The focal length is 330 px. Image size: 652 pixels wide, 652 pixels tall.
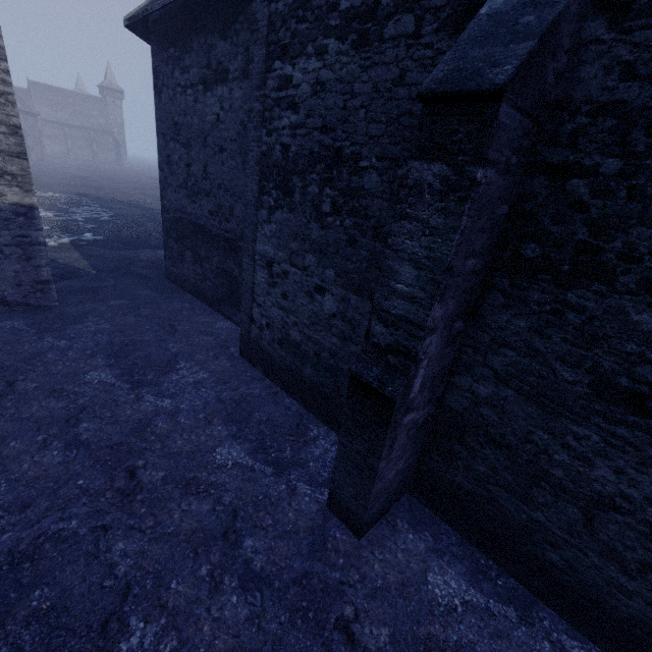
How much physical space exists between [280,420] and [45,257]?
24.4ft

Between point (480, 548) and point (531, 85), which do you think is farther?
point (480, 548)

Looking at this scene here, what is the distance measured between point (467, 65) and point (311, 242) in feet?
10.3

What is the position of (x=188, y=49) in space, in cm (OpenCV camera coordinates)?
(-327, -659, 777)

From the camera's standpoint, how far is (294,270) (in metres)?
5.68

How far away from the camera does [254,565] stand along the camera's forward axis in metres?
3.68

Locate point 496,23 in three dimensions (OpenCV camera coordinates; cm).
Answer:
(133, -235, 254)

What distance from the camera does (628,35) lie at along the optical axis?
95.8 inches

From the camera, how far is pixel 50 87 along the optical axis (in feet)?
214

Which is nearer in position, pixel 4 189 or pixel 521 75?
pixel 521 75

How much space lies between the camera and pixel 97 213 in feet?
68.1

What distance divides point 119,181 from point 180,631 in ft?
168

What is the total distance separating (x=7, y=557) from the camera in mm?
3428

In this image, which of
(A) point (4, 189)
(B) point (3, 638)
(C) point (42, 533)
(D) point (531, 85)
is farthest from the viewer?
(A) point (4, 189)

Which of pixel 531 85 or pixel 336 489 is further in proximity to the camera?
pixel 336 489

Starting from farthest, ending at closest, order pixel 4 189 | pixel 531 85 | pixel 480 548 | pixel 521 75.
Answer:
pixel 4 189
pixel 480 548
pixel 531 85
pixel 521 75

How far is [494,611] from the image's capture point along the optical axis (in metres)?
3.60

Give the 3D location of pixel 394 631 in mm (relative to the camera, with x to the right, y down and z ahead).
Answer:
(700, 3108, 3320)

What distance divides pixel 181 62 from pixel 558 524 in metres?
11.5

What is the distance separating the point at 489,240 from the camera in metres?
3.19

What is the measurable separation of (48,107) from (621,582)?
95.9 meters

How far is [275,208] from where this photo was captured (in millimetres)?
5711

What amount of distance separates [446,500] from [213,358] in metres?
5.45
